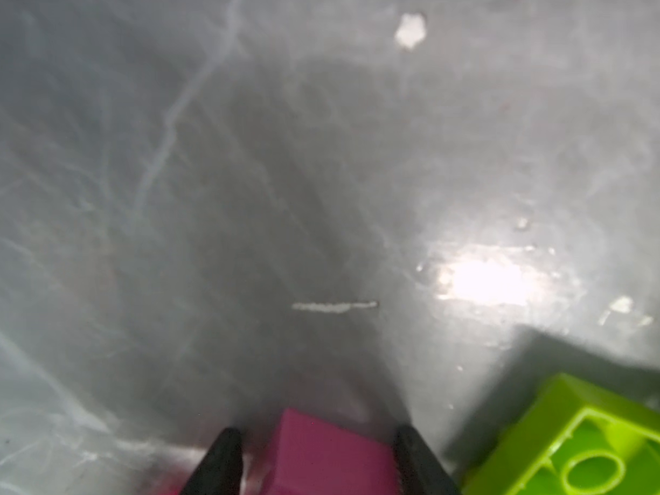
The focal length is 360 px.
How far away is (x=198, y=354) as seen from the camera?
0.086m

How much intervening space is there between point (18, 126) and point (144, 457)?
0.083 m

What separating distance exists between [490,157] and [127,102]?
0.219ft

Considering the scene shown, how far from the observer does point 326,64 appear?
0.062 m

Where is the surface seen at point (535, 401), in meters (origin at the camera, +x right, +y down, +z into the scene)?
(0.047, 0.033, 0.084)

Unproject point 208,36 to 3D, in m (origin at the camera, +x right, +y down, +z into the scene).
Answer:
(-0.021, -0.033, 0.060)

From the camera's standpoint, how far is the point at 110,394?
91 millimetres

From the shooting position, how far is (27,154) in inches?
2.70

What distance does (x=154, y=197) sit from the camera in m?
0.071

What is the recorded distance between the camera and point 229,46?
0.061m

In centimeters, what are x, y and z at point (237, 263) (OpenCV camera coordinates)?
(-2.0, 0.3, 7.6)

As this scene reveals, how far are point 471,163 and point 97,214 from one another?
75 millimetres

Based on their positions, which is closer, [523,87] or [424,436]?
[523,87]

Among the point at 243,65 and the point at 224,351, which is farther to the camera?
the point at 224,351

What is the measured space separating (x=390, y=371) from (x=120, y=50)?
0.269 feet

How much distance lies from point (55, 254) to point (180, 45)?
5.0cm

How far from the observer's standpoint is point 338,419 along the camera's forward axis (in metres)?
0.092

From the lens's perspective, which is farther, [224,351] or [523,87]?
[224,351]

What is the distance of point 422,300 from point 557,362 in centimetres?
3.6

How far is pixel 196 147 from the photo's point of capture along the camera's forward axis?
0.221 ft

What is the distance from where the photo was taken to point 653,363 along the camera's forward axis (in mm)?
84
